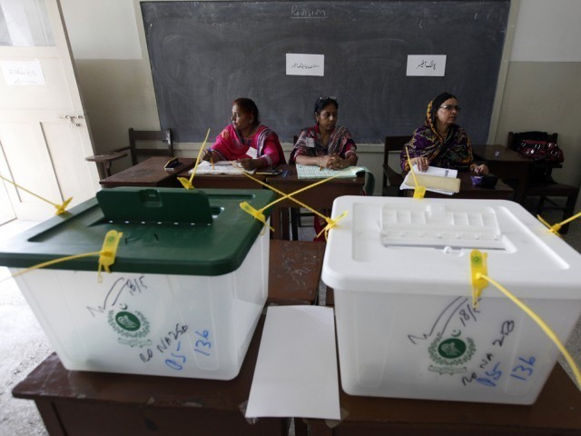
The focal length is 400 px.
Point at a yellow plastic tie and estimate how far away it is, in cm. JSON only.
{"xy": [291, 193], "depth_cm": 103.6}
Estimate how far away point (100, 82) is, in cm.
383.4
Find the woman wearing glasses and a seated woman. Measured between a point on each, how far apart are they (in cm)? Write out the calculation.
Woman wearing glasses: at (441, 140), depth ≈ 274.8 cm
Seated woman: at (325, 146), depth ≈ 291.2 cm
Gap across the image ≈ 77.8 cm
Depth gap = 291.2 - 274.8 = 16.4 cm
Distance = sqrt(gap across the image^2 + depth gap^2) = sqrt(77.8^2 + 16.4^2) = 79.5 cm
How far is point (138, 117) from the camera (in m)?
3.929
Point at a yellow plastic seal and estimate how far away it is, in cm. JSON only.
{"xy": [477, 274], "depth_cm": 65.7}
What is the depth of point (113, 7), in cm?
351.2
